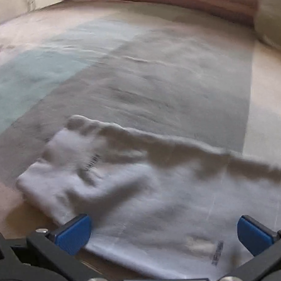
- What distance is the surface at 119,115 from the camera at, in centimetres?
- I'd estimate 23.9cm.
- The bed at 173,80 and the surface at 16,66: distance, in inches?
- roughly 10.6in
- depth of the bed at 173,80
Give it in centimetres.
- About 29.8cm from the camera.
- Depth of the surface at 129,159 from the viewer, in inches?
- It's roughly 7.3in from the lens.
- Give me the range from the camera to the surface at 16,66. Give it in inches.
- Depth: 13.5in.
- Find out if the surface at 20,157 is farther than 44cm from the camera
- No
